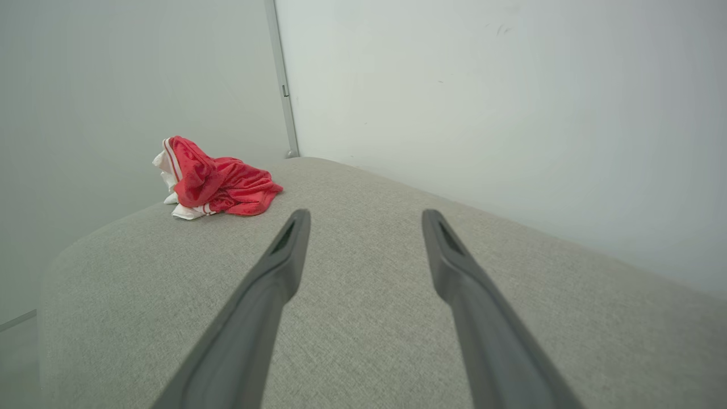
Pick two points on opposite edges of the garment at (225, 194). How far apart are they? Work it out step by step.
Real span ≈ 17.9 cm
Opposite edges: (160, 169), (265, 210)
Span in pixels = √((265 − 160)² + (210 − 169)²) = 113 px
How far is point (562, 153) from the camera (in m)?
0.465
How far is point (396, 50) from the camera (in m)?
0.608
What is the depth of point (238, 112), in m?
0.831
